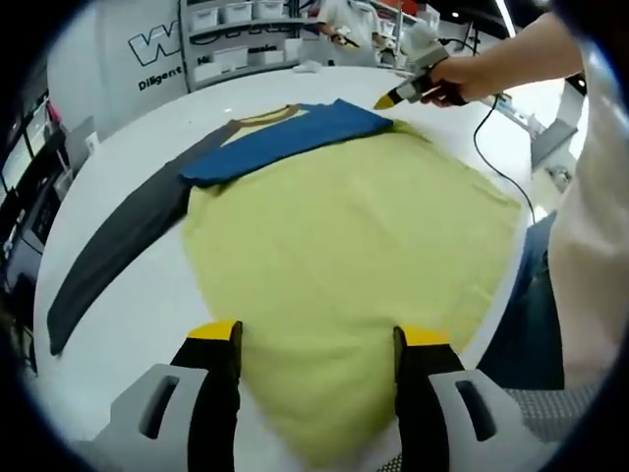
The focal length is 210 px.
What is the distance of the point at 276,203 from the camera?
186 mm

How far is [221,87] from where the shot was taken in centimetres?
63.9

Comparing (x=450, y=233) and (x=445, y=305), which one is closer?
(x=445, y=305)

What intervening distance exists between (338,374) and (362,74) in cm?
112.0

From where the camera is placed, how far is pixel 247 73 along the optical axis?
1.617 m

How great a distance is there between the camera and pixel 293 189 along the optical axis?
19.8 cm

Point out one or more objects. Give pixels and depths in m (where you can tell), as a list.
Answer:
- dark grey sleeve (118, 246)
- lettered wall (157, 49)
- white table (128, 324)
- blue sleeve (285, 138): 0.260 m
- black cable (475, 136)

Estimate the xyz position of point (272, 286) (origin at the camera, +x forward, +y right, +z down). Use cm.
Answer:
(13.8, -3.1, 3.5)

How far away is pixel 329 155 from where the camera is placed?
0.775ft

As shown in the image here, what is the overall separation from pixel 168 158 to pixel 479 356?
448 mm

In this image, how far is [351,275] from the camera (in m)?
0.144

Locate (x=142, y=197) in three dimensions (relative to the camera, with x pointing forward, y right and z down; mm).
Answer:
(198, -232, -51)

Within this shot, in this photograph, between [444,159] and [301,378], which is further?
[444,159]

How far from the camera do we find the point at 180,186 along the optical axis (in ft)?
0.655

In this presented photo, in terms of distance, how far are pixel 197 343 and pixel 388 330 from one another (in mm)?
112

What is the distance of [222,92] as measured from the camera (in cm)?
54.2

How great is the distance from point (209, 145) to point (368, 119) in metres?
0.260

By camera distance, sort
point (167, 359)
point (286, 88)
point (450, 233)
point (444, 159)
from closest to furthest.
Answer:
point (167, 359) < point (450, 233) < point (444, 159) < point (286, 88)
